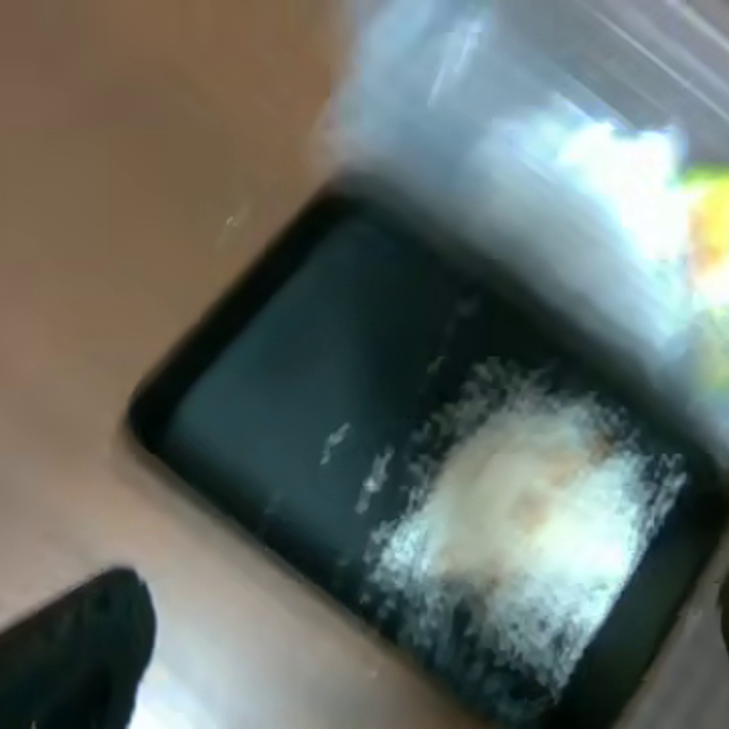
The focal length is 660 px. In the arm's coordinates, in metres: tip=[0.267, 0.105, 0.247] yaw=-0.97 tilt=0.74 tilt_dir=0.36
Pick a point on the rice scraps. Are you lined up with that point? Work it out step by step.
Rice scraps: at (529, 505)
Where the gripper would land if it went straight down: (323, 554)
Error right in the image ≈ 0.111 m
Error up in the image ≈ 0.027 m
Image right, in the arm's axes = (cos(yaw), sin(yaw)) = (cos(-0.97), sin(-0.97)) = (0.565, -0.825)
Image up, in the arm's axes = (-sin(yaw), cos(yaw)) = (0.825, 0.565)
Move = error right * image right + error up * image up = 0.111 * (0.565, -0.825) + 0.027 * (0.825, 0.565) = (0.085, -0.076) m
New position = tip + move = (0.267, 0.105) + (0.085, -0.076) = (0.352, 0.029) m
Distance to move = sqrt(0.085^2 + (-0.076)^2) = 0.114 m
Lined up (within 0.02 m)? 0.114 >= 0.02, so no
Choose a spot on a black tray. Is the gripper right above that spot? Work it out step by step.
Black tray: at (266, 406)
Where the gripper would land if it went straight down: (323, 554)
Error right in the image ≈ -0.033 m
Error up in the image ≈ 0.076 m
Image right, in the arm's axes = (cos(yaw), sin(yaw)) = (cos(-0.97), sin(-0.97)) = (0.565, -0.825)
Image up, in the arm's axes = (-sin(yaw), cos(yaw)) = (0.825, 0.565)
Move = error right * image right + error up * image up = -0.033 * (0.565, -0.825) + 0.076 * (0.825, 0.565) = (0.044, 0.070) m
New position = tip + move = (0.267, 0.105) + (0.044, 0.070) = (0.311, 0.175) m
Distance to move = sqrt(0.044^2 + 0.070^2) = 0.083 m
Lined up (within 0.02 m)? 0.083 >= 0.02, so no
